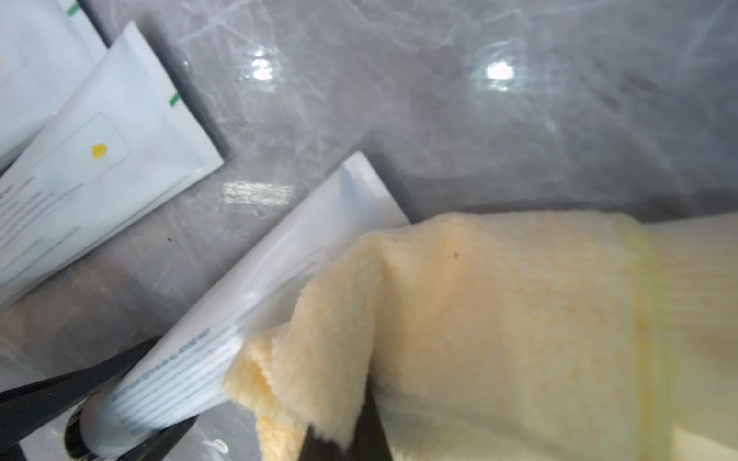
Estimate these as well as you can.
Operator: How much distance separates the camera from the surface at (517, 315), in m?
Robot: 0.081 m.
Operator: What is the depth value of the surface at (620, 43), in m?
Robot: About 0.075 m.
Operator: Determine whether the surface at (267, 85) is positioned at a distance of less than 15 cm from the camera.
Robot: yes
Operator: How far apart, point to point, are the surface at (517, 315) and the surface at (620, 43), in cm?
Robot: Best guess: 6.3 cm.
